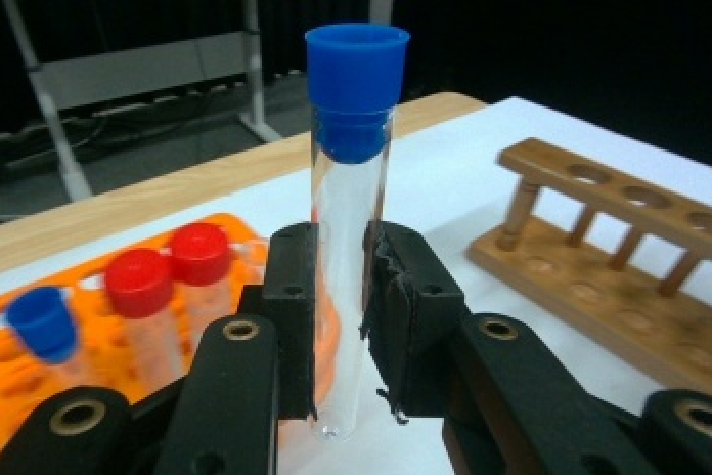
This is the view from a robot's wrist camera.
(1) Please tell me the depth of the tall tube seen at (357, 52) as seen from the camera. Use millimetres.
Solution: 58 millimetres, roughly.
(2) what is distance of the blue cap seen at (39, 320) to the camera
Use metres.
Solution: About 0.119 metres from the camera.
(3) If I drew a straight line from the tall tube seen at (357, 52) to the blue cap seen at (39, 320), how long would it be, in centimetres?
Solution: Around 10.8 centimetres.
